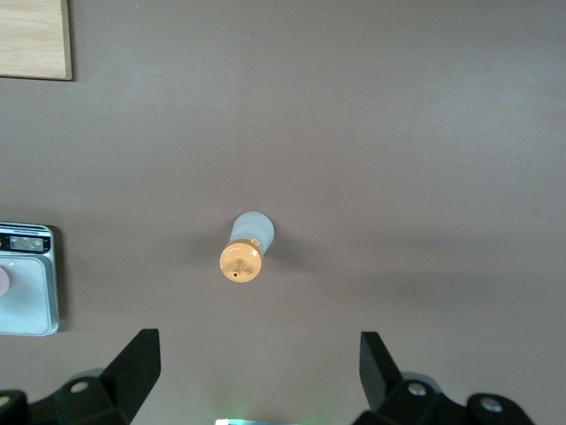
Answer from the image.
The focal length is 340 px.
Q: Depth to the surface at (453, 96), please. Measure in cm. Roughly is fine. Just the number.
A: 54
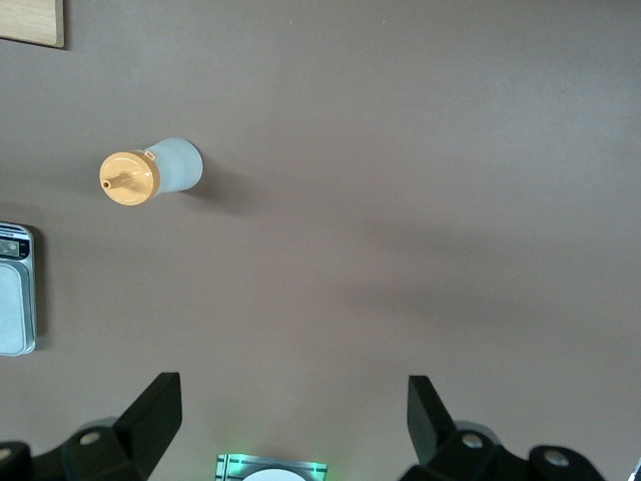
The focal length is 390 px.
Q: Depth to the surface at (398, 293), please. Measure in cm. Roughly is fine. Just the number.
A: 60
